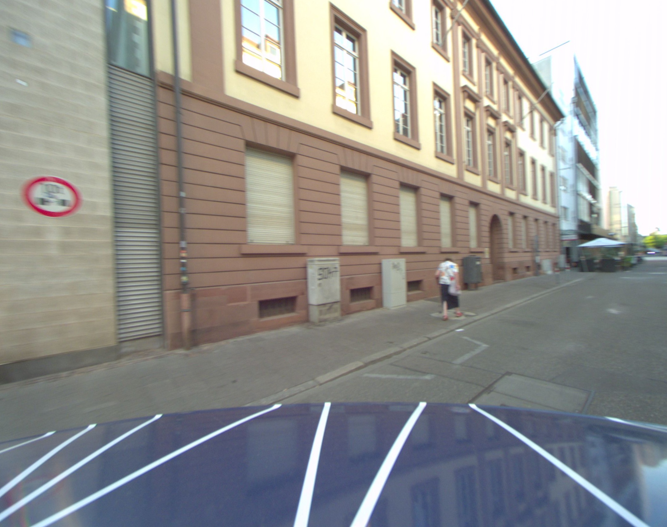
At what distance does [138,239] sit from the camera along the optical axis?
467 centimetres

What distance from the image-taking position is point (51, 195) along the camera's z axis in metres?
3.79

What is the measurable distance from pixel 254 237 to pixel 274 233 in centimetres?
49

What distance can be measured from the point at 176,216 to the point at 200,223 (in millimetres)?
474

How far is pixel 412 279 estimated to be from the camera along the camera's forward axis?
31.8ft

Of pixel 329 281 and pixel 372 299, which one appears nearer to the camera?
pixel 329 281

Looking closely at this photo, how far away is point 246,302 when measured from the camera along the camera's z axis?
5619 mm

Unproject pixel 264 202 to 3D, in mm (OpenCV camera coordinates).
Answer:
(-1542, -1351, 6232)

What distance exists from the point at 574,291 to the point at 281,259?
13661 mm

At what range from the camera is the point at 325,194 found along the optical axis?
712cm

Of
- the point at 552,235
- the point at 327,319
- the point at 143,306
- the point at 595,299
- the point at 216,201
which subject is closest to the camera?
the point at 143,306

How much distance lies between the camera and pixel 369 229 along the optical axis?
27.9 feet

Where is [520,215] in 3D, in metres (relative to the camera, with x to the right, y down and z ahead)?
(11.78, -3.03, 17.95)

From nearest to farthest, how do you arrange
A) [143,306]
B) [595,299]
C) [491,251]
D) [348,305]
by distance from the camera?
[143,306]
[348,305]
[595,299]
[491,251]

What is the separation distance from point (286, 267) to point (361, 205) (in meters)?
3.36

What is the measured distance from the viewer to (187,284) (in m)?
4.96

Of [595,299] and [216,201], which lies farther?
[595,299]

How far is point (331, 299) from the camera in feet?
22.0

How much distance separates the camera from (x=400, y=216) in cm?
972

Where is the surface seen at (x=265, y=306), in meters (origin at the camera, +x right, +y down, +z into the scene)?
(-1.44, 0.89, 5.89)

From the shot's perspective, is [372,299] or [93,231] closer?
[93,231]

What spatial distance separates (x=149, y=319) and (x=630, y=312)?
11805 mm

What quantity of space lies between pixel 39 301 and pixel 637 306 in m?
28.5
